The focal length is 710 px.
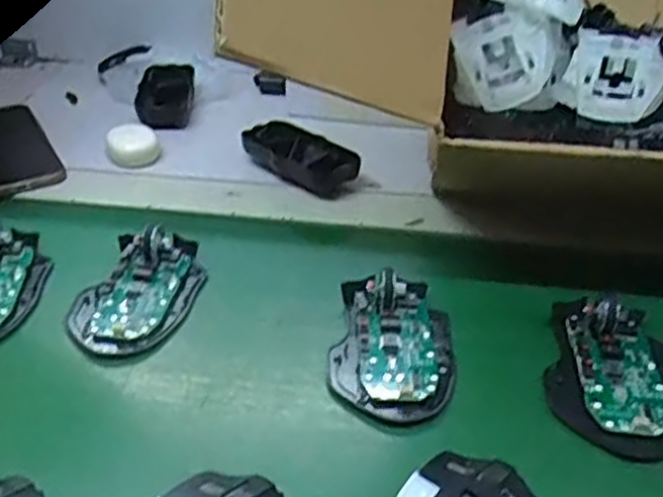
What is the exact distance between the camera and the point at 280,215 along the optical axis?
564mm

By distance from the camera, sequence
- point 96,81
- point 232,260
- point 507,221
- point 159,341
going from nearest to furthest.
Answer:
1. point 159,341
2. point 232,260
3. point 507,221
4. point 96,81

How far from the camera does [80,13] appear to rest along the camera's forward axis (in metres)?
1.01

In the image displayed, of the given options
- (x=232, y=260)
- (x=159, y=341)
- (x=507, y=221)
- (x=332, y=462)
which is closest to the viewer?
(x=332, y=462)

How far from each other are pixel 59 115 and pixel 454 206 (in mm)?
412

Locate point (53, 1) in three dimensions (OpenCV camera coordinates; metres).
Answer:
(-0.438, -0.389, 1.105)

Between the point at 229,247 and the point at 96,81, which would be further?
the point at 96,81

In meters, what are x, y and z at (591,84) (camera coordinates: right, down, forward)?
(0.166, -0.104, 0.451)

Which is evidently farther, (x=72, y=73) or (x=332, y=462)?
(x=72, y=73)

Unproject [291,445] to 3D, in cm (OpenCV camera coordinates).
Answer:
(-2.1, 10.3, 36.8)

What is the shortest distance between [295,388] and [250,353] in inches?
1.70

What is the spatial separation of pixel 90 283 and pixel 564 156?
0.31m

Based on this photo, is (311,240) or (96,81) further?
(96,81)

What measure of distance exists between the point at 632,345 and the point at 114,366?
308 mm

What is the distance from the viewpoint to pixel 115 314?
0.44 metres

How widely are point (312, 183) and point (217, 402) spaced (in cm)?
23.1

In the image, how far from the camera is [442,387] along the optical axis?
0.40 metres

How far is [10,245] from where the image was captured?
0.50 meters

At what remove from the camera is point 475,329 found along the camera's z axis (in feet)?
1.47

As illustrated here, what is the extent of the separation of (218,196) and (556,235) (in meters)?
0.27

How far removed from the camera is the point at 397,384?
0.40 m

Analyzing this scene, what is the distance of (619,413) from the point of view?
38.2 cm

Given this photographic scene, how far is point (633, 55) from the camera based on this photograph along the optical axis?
0.46m
